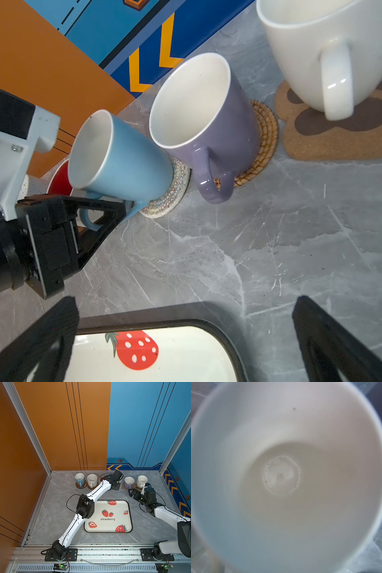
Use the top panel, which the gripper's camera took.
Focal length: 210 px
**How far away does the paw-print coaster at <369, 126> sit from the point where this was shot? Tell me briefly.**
Roughly 17.2 centimetres from the viewpoint.

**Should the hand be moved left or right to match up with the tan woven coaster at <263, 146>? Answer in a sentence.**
I'd say right.

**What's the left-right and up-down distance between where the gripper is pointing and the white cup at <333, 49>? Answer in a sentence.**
That's 8.0 centimetres to the right and 9.6 centimetres up.

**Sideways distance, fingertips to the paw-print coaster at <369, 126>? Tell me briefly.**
Around 14.8 centimetres to the right.

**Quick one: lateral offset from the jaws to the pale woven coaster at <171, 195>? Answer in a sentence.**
I'd say 1.9 centimetres to the left.

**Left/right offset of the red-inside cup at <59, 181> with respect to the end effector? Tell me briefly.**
19.0 centimetres to the left or so.

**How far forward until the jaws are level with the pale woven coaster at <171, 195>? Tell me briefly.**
About 18.3 centimetres, forward only.

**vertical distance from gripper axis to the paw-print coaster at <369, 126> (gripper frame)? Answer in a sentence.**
Moving 4.9 centimetres up aligns it.

